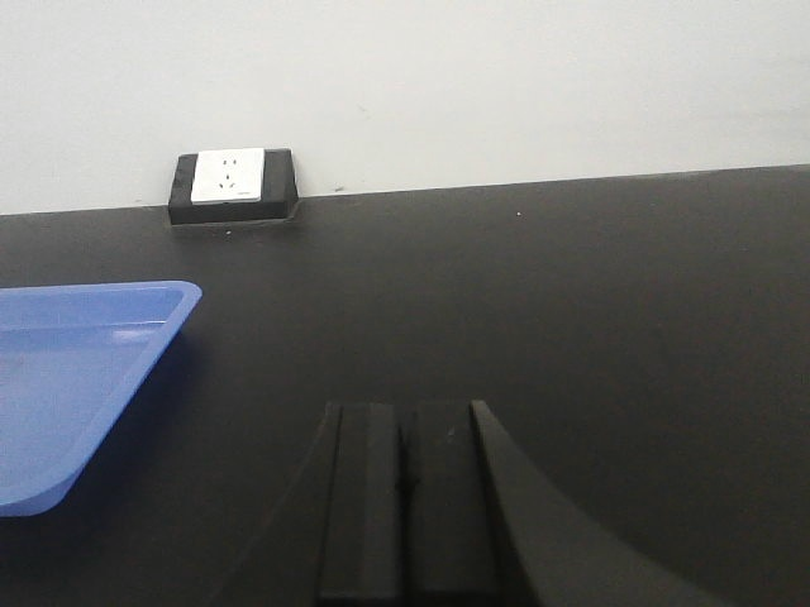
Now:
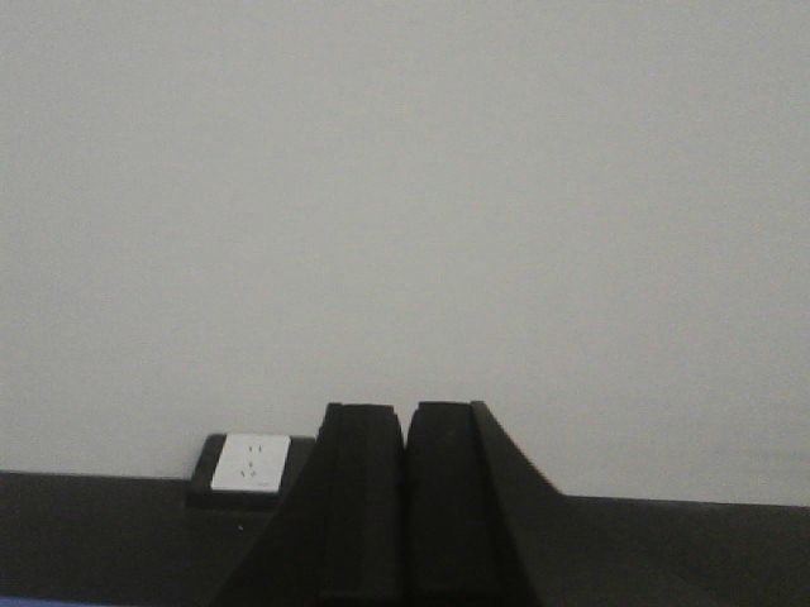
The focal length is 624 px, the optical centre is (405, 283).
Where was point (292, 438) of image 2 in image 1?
[267, 151]
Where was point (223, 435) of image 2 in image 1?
[195, 154]
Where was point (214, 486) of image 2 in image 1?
[194, 199]
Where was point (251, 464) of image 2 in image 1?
[228, 177]
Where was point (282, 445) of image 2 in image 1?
[257, 157]
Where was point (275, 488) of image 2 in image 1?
[257, 195]
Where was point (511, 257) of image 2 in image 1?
out of view
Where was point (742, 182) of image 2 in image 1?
out of view
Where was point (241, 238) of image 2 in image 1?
out of view
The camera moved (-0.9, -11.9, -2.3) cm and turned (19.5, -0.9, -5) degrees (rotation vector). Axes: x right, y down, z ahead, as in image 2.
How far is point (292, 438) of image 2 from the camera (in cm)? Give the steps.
Same point in image 1: (267, 151)
Lens distortion: small
With the camera's turn undone = (267, 151) rotated by (-19.5, 0.9, 5) degrees = (282, 355)
Parallax in y = 355 − 438 = -83 px
Pixels from centre = 355 − 283 = 72 px
Depth = (focal length × move down − pixels from centre × move ahead) / parallax = (624 × (-11.9) − 72 × (-2.3)) / (-83) = (-7425.6 − (-165.6)) / (-83) = -7260 / (-83) = 87.5 cm
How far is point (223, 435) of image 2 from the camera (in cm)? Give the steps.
Same point in image 1: (195, 154)
Lens distortion: small
With the camera's turn undone = (195, 154) rotated by (-19.5, 0.9, 5) degrees = (212, 351)
Parallax in y = 351 − 435 = -84 px
Pixels from centre = 351 − 283 = 68 px
Depth = (focal length × move down − pixels from centre × move ahead) / parallax = (624 × (-11.9) − 68 × (-2.3)) / (-84) = (-7425.6 − (-156.4)) / (-84) = -7269.2 / (-84) = 86.5 cm
